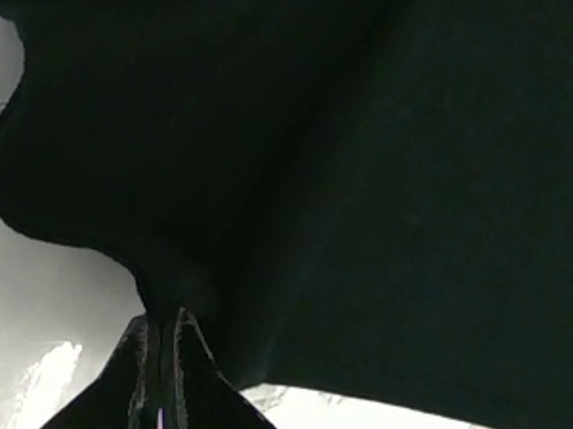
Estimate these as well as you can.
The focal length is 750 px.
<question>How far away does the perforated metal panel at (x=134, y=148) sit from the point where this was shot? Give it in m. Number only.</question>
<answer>Perforated metal panel not found.</answer>
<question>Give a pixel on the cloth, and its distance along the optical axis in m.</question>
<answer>(x=407, y=124), 0.205 m</answer>
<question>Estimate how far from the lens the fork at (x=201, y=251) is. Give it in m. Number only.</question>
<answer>Can't see any fork.</answer>
